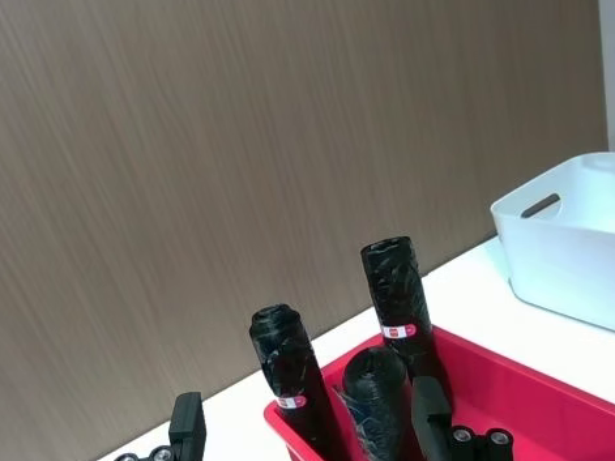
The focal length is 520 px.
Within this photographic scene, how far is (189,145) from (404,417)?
36.4 cm

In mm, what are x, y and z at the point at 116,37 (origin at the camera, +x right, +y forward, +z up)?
(-184, 489, 187)

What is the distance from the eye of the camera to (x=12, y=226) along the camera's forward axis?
47.4cm

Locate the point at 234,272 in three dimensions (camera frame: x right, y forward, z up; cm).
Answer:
(-8.5, 59.3, -4.8)

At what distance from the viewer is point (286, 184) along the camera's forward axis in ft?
1.983

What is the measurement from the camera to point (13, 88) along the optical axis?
0.455 metres

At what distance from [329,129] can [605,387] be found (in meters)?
0.384

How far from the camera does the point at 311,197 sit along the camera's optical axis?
2.046 ft

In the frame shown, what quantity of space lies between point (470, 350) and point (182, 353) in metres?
0.315

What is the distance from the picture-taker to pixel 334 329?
67.1 cm

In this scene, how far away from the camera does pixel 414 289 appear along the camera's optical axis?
44.7 centimetres

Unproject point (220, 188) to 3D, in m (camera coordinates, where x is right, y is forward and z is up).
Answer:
(-0.097, 0.566, 0.046)

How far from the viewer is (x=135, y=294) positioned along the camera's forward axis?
1.775 feet

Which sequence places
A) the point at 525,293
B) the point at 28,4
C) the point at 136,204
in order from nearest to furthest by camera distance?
the point at 28,4
the point at 136,204
the point at 525,293

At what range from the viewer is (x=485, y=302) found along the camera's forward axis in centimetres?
63.2

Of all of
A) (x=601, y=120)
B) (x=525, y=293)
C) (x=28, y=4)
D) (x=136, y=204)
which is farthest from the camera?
(x=601, y=120)

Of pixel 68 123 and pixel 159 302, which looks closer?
pixel 68 123

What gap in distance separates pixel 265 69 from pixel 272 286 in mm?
251

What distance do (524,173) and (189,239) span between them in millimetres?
522

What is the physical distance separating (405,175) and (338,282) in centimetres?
16.6

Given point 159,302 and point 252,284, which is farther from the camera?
point 252,284

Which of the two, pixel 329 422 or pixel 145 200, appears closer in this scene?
pixel 329 422

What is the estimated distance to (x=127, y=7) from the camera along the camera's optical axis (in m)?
0.488
